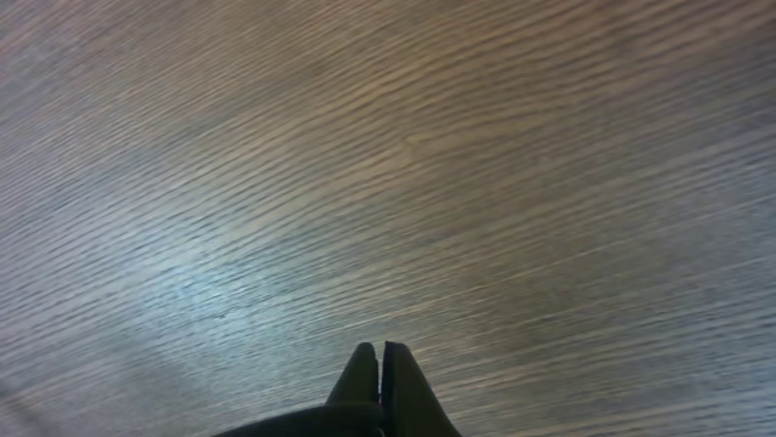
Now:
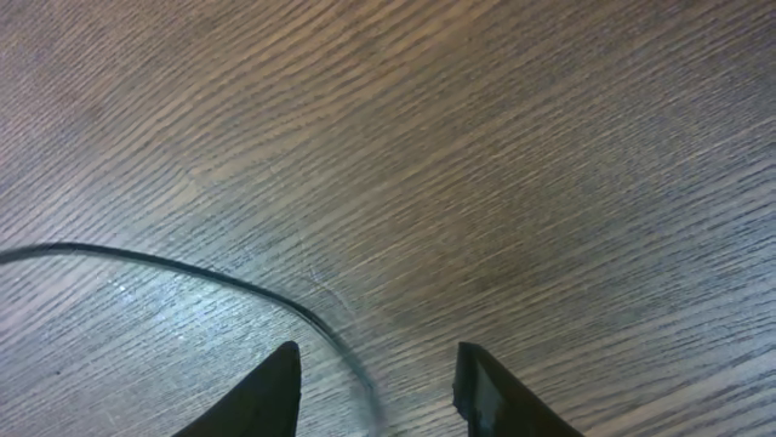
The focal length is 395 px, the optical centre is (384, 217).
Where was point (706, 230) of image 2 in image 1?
out of view
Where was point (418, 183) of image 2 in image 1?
[657, 184]
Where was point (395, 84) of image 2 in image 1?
[647, 84]
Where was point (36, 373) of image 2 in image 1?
[199, 313]
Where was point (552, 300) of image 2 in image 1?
out of view
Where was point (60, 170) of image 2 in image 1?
[267, 118]
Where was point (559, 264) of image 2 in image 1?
out of view
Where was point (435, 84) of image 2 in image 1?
[692, 89]
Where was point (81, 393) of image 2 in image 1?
[242, 342]
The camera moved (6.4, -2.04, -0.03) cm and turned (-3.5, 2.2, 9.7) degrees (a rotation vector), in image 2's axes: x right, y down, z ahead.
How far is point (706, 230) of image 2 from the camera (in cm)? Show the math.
Same point in image 1: out of view, so can't triangulate
Depth: about 10.6 cm
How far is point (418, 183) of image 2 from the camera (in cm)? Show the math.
Same point in image 1: (657, 184)
Lens distortion: small
Corrected for the turn = (657, 184) rotated by (3.5, -2.2, -9.7) degrees = (627, 117)
Shift in x = 627 - 418 = 209 px
Pixels from centre = 627 - 384 = 243 px
Depth = (focal length * move right - pixels from centre * move ahead) / shift = (395 * 6.4 - 243 * (-0.03)) / 209 = (2528 - (-7.29)) / 209 = 2535.29 / 209 = 12.1 cm
